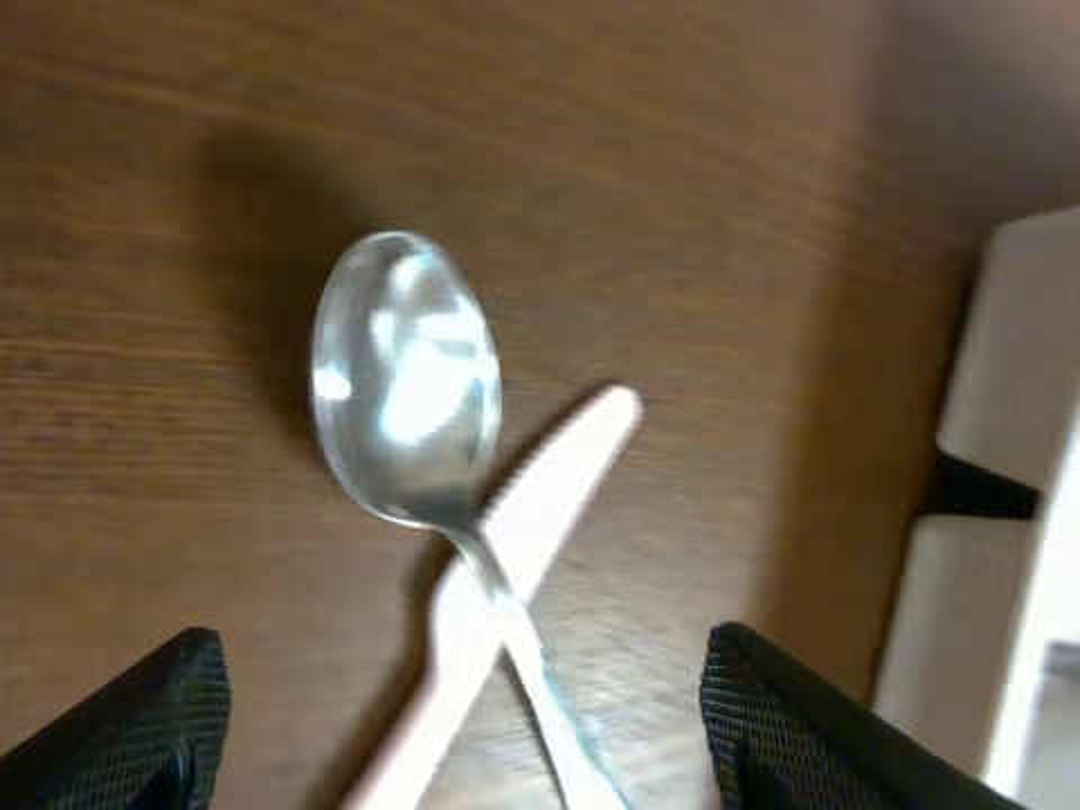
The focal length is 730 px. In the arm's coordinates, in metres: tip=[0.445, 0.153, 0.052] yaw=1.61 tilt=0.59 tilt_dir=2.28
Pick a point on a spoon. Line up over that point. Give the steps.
Spoon: pixel (406, 356)
Where the gripper would land: (324, 542)
Offset right in the image ≈ 0.012 m
Offset up in the image ≈ 0.039 m
Image right, in the arm's axes = (cos(yaw), sin(yaw)) = (cos(1.61), sin(1.61)) = (-0.039, 0.999)
Image up, in the arm's axes = (-sin(yaw), cos(yaw)) = (-0.999, -0.039)
Move = offset right · image right + offset up · image up = 0.012 · (-0.039, 0.999) + 0.039 · (-0.999, -0.039) = (-0.039, 0.010) m
Goal = tip + move = (0.445, 0.153) + (-0.039, 0.010) = (0.406, 0.163) m
Length of the move = √((-0.039)² + 0.010²) = 0.040 m
Lined up before the move (within 0.02 m)? 0.040 ≥ 0.02, so no
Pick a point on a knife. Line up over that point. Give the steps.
Knife: pixel (529, 518)
Where the gripper would land: (324, 542)
Offset right in the image ≈ 0.049 m
Offset up in the image ≈ 0.000 m
Image right, in the arm's axes = (cos(yaw), sin(yaw)) = (cos(1.61), sin(1.61)) = (-0.039, 0.999)
Image up, in the arm's axes = (-sin(yaw), cos(yaw)) = (-0.999, -0.039)
Move = offset right · image right + offset up · image up = 0.049 · (-0.039, 0.999) + 0.000 · (-0.999, -0.039) = (-0.002, 0.049) m
Goal = tip + move = (0.445, 0.153) + (-0.002, 0.049) = (0.443, 0.202) m
Length of the move = √((-0.002)² + 0.049²) = 0.049 m
Lined up before the move (within 0.02 m)? 0.049 ≥ 0.02, so no
